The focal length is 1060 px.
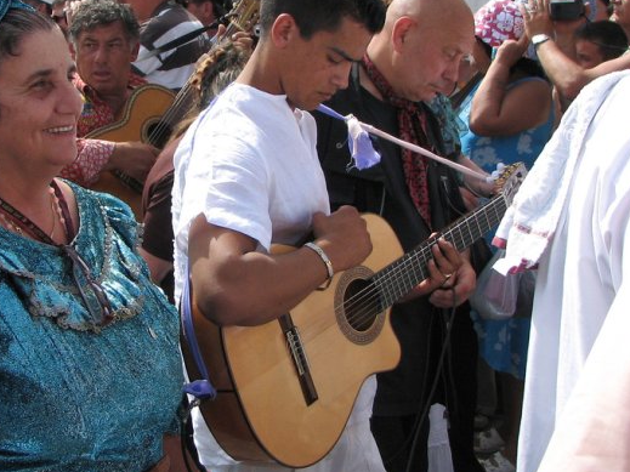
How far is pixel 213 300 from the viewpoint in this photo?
2517mm

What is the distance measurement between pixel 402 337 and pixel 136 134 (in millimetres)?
1591

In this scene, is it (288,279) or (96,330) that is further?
(288,279)

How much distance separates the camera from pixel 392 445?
11.7 feet

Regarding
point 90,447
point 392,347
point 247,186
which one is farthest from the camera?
point 392,347

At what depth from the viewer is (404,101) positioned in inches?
144

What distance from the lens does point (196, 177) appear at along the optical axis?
2.60 meters

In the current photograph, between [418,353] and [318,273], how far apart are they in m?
1.04

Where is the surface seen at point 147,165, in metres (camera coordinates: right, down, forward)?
(-0.67, -0.28, 4.24)

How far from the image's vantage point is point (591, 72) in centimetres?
431

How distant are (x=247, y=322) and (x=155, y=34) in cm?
357

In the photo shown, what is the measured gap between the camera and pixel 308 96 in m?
2.88

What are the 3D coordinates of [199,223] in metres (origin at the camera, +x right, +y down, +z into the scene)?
(-0.28, -0.03, 2.54)

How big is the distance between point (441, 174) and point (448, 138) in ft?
0.65

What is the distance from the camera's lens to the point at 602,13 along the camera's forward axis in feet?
24.8

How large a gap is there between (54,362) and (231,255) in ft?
2.15

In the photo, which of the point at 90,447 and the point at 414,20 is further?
the point at 414,20

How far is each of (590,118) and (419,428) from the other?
5.22ft

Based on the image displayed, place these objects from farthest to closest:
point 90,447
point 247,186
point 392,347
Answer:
1. point 392,347
2. point 247,186
3. point 90,447

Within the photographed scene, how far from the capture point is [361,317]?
319 centimetres

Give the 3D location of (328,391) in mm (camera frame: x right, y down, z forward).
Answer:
(37, 431, 2932)

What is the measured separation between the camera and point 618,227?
6.61 feet

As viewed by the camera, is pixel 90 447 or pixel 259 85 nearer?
pixel 90 447
